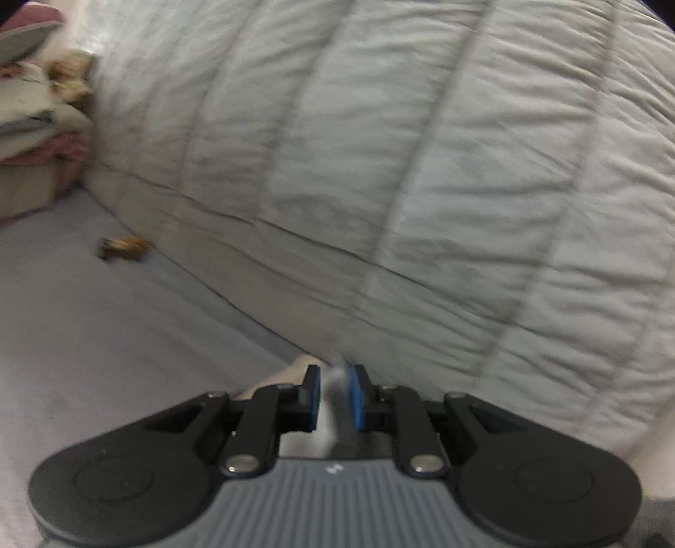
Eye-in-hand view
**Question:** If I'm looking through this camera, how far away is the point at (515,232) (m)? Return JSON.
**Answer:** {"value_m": 0.233}

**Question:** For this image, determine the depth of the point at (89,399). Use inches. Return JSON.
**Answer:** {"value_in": 8.3}

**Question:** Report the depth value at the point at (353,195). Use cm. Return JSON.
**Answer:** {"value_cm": 28.8}

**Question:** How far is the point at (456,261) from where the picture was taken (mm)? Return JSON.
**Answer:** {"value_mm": 262}

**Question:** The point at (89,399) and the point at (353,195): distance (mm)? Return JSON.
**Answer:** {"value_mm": 315}

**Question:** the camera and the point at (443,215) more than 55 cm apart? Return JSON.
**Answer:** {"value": false}

